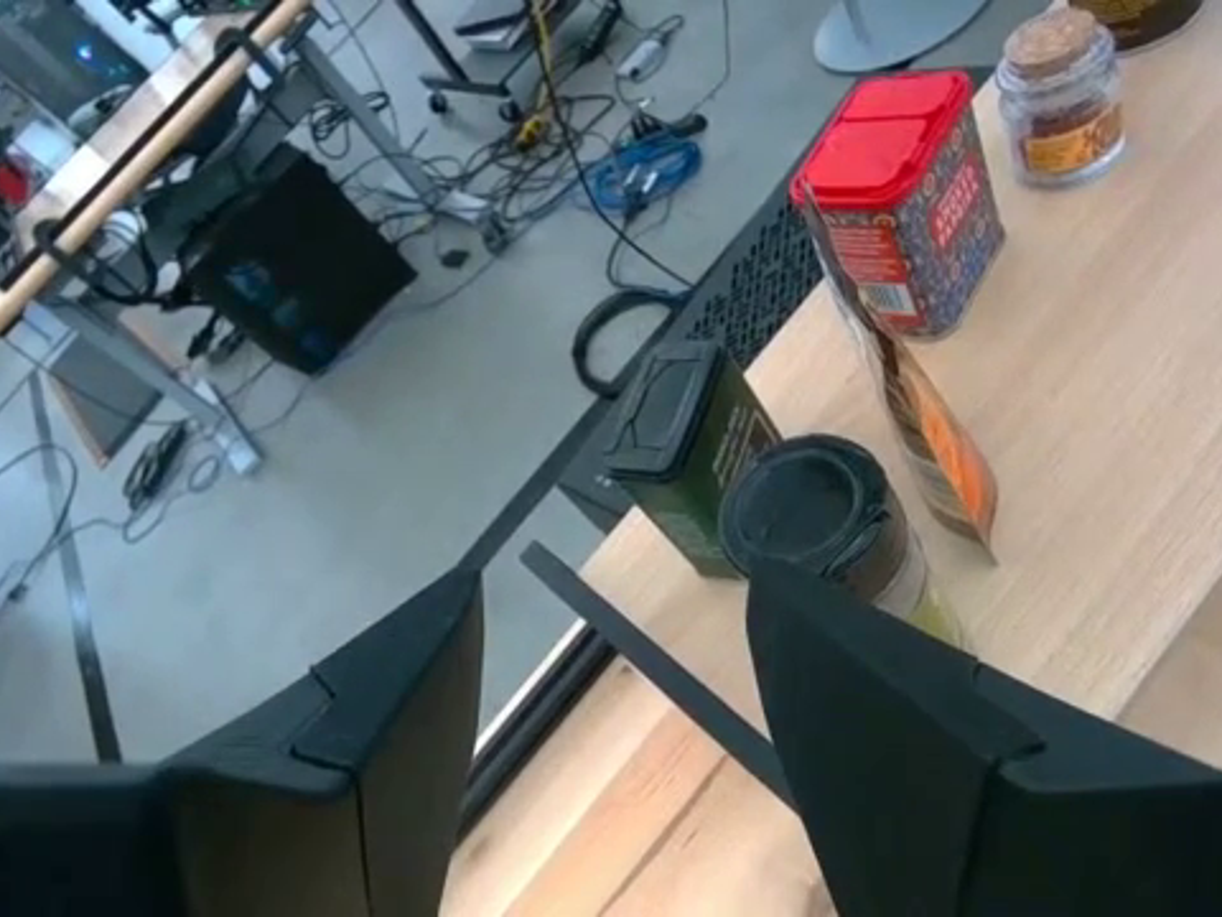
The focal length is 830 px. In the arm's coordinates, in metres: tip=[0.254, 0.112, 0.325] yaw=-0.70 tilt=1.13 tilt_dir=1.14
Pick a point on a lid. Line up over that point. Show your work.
Lid: at (668, 398)
Going straight down, the gripper lands at: (907, 908)
Offset right in the image ≈ -0.025 m
Offset up in the image ≈ 0.150 m
Image right, in the arm's axes = (cos(yaw), sin(yaw)) = (cos(-0.70), sin(-0.70)) = (0.765, -0.644)
Image up, in the arm's axes = (-sin(yaw), cos(yaw)) = (0.644, 0.765)
Move = offset right · image right + offset up · image up = -0.025 · (0.765, -0.644) + 0.150 · (0.644, 0.765) = (0.077, 0.131) m
New position = tip + move = (0.254, 0.112) + (0.077, 0.131) = (0.331, 0.243) m
Length of the move = √(0.077² + 0.131²) = 0.152 m
Already lined up (within 0.02 m)? 0.152 ≥ 0.02, so no
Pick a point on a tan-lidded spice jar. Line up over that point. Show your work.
Tan-lidded spice jar: at (1057, 67)
Going straight down, the gripper lands at: (907, 908)
Offset right in the image ≈ 0.139 m
Offset up in the image ≈ 0.261 m
Image right, in the arm's axes = (cos(yaw), sin(yaw)) = (cos(-0.70), sin(-0.70)) = (0.765, -0.644)
Image up, in the arm's axes = (-sin(yaw), cos(yaw)) = (0.644, 0.765)
Move = offset right · image right + offset up · image up = 0.139 · (0.765, -0.644) + 0.261 · (0.644, 0.765) = (0.274, 0.110) m
New position = tip + move = (0.254, 0.112) + (0.274, 0.110) = (0.528, 0.222) m
Length of the move = √(0.274² + 0.110²) = 0.295 m
Already lined up (within 0.02 m)? 0.295 ≥ 0.02, so no
